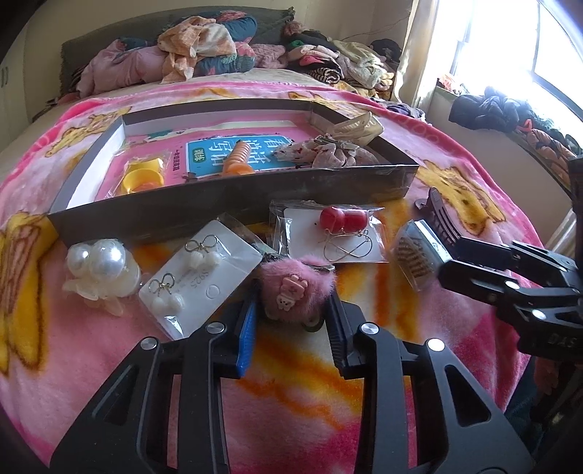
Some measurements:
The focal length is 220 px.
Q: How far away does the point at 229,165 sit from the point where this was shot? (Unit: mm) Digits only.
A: 165
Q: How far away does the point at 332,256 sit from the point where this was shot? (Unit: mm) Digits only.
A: 137
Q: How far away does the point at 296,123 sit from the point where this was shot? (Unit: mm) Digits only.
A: 324
